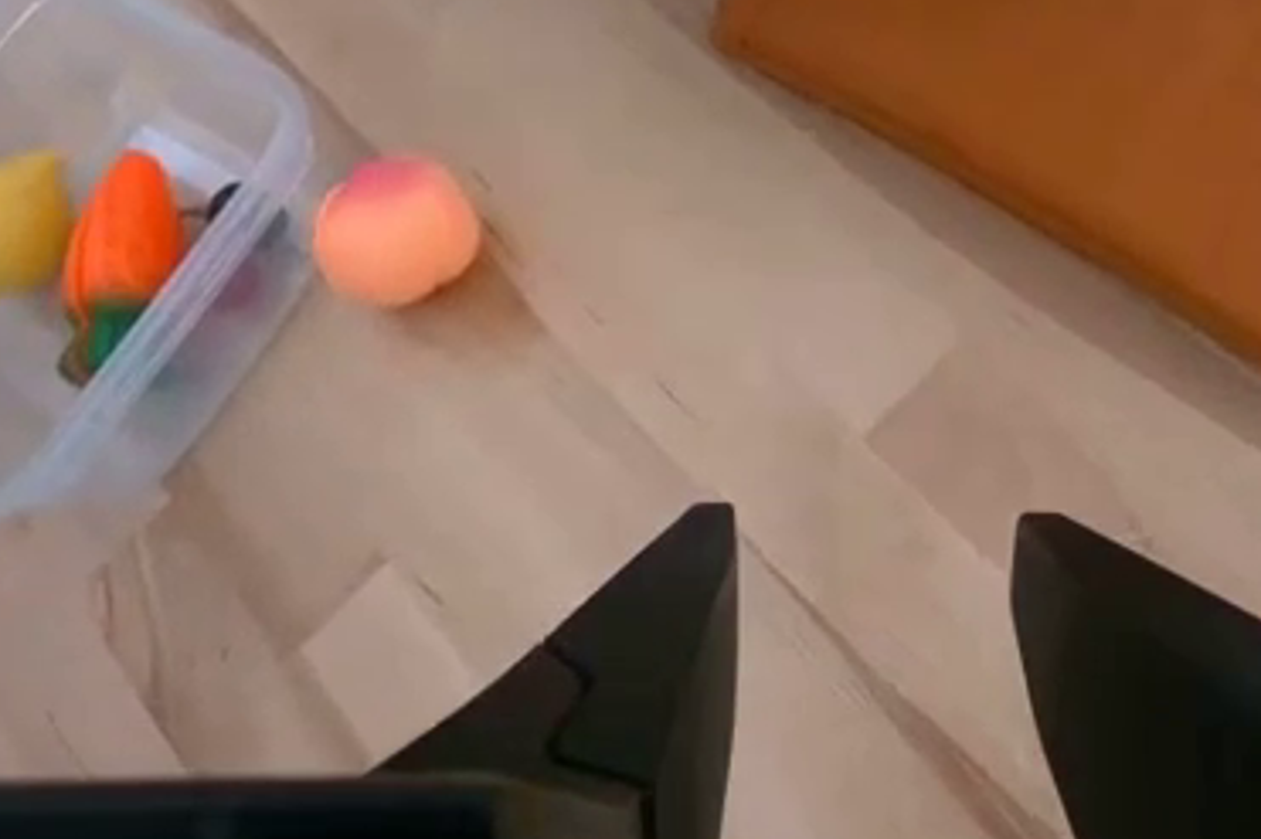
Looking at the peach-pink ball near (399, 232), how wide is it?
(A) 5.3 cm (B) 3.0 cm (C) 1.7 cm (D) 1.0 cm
(A) 5.3 cm
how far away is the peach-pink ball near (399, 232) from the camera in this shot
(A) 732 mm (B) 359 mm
(B) 359 mm
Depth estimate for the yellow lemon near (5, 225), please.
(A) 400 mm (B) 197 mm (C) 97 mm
(A) 400 mm
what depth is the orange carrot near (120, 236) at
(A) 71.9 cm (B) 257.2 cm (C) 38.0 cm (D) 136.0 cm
(C) 38.0 cm
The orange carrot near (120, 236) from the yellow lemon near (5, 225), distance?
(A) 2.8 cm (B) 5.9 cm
(B) 5.9 cm
